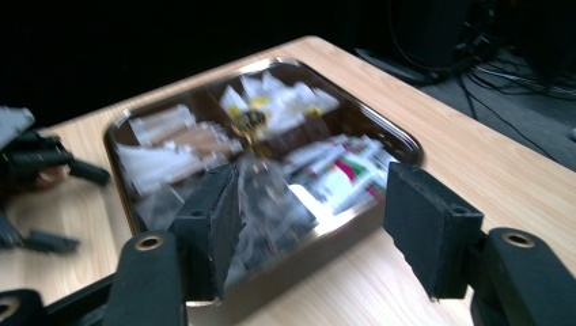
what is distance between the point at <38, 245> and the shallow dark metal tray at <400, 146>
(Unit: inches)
13.5
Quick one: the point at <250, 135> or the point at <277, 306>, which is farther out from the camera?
point at <250, 135>
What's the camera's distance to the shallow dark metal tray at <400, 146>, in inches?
11.4
